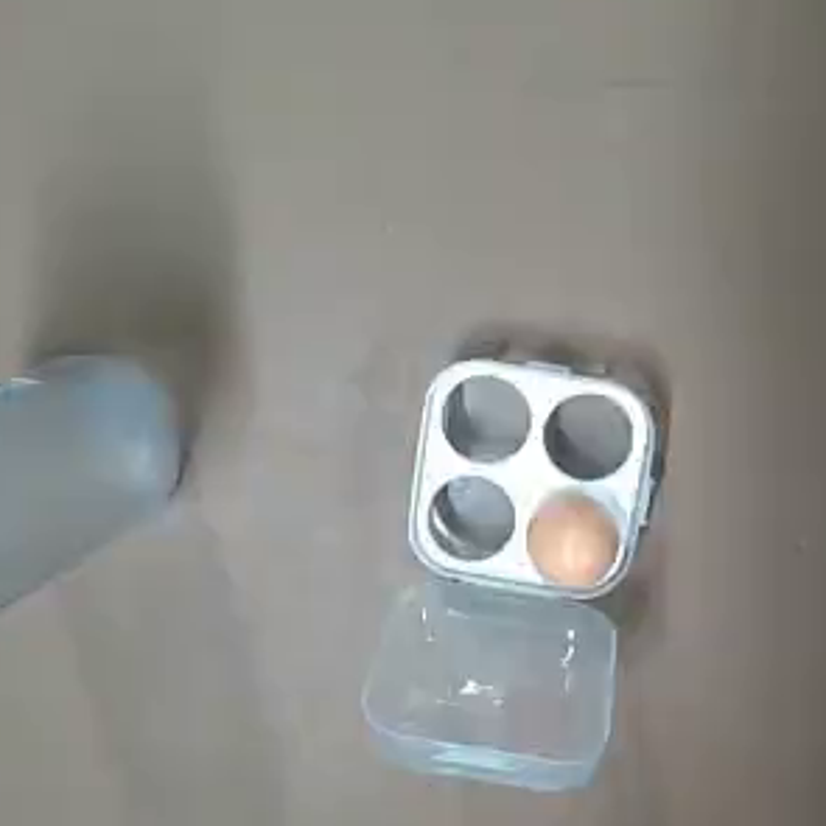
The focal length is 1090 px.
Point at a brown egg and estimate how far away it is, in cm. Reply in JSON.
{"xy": [575, 541], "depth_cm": 48.0}
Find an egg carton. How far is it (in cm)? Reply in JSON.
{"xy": [519, 435], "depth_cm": 50.7}
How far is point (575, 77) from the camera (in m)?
0.476
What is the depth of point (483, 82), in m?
0.479
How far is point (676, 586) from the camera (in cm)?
53.9
